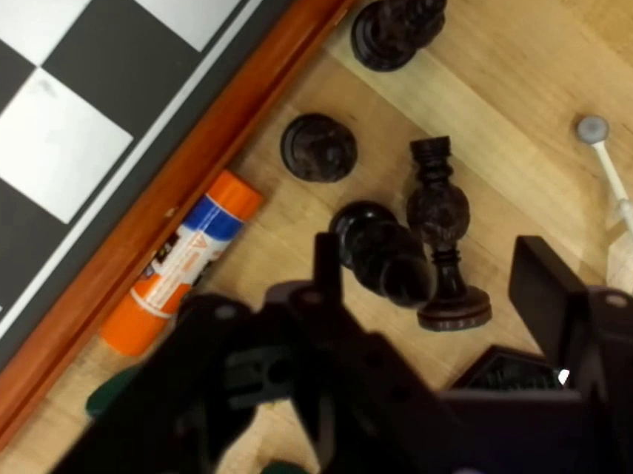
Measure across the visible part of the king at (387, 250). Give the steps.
Real span ≈ 2.5 cm
Edges: (359, 283), (408, 228)
Span in the image = sqrt((408 - 359)^2 + (283 - 228)^2) = 74 px
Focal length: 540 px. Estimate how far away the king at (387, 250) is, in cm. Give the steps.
Depth = focal length * real span / span in the image = 540 * 2.5 / 74 = 18.2 cm
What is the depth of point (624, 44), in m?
0.237
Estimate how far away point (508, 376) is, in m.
0.245
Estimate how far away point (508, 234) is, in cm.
24.3
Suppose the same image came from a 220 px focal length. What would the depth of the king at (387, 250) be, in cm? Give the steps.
Depth = focal length * real span / span in the image = 220 * 2.5 / 74 = 7.4 cm
